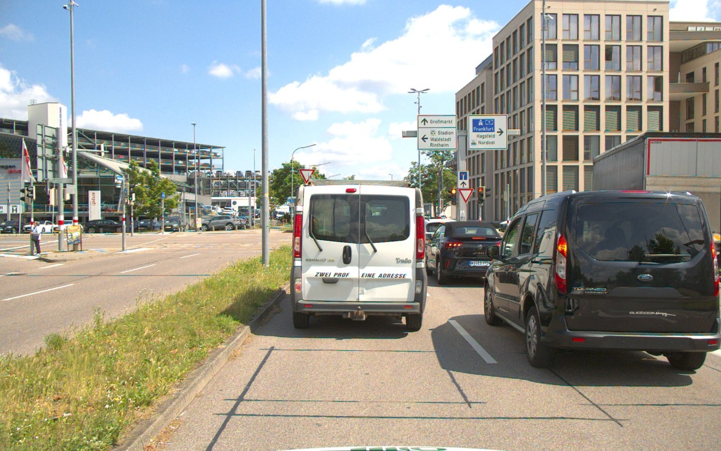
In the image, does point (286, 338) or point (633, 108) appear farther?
point (633, 108)

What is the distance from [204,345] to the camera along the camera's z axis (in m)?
6.60

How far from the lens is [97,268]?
65.9ft

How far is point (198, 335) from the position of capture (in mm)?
7070

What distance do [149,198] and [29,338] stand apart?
175 ft

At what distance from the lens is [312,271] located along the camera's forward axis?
26.3ft

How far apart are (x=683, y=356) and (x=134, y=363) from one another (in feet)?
18.4

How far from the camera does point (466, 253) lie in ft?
47.4

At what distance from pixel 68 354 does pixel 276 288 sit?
6.33 m

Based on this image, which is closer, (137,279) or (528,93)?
(137,279)

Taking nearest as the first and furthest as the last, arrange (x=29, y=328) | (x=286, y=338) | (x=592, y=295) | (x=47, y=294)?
(x=592, y=295), (x=286, y=338), (x=29, y=328), (x=47, y=294)

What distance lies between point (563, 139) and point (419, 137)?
47967 millimetres

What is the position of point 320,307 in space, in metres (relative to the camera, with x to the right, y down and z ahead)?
(-0.59, 1.06, 7.90)

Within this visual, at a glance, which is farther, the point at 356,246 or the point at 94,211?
the point at 94,211

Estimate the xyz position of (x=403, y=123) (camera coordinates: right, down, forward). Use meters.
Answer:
(1.94, -4.89, 31.64)

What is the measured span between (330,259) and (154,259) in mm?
17295

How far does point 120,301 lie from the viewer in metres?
11.2

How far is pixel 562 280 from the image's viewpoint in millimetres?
6001

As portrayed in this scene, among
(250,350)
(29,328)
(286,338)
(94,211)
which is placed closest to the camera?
(250,350)

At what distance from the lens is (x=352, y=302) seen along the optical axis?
312 inches

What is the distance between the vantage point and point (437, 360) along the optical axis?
6813 mm

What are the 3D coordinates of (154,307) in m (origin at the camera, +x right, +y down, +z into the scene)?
(-3.22, 1.24, 9.20)

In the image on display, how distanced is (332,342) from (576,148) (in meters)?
72.2
